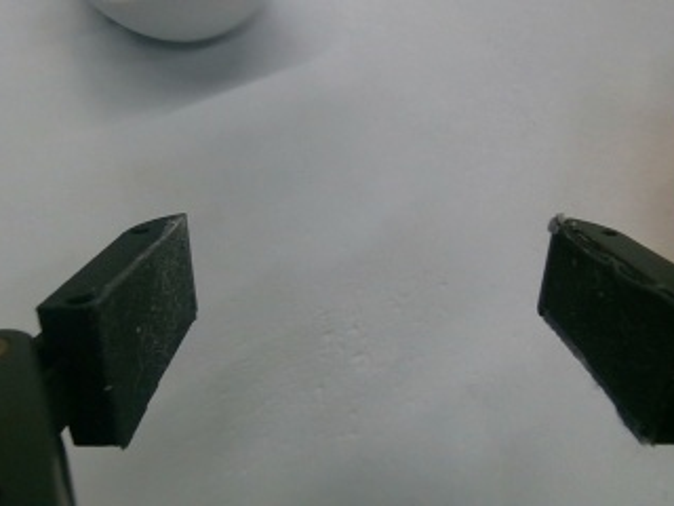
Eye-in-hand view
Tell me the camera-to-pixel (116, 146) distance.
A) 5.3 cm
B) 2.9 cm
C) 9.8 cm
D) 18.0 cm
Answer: D
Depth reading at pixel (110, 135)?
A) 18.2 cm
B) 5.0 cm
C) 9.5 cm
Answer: A
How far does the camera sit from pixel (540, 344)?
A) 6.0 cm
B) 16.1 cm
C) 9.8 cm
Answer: B
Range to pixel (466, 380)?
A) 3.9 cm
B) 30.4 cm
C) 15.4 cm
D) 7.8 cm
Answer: C
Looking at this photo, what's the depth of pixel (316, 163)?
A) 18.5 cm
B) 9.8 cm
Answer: A
